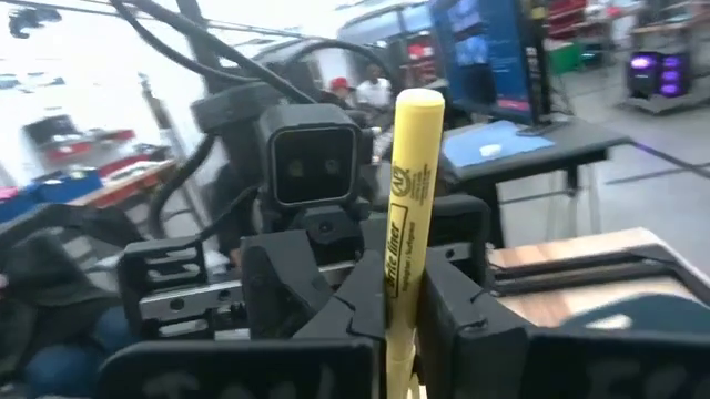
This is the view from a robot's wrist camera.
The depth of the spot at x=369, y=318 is 0.066 meters.
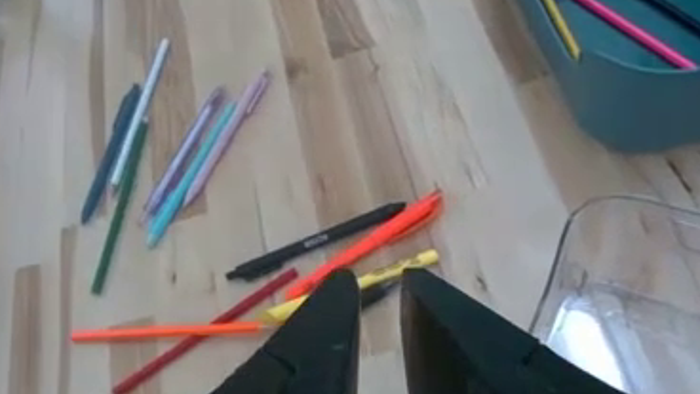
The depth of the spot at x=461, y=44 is 0.526 meters.
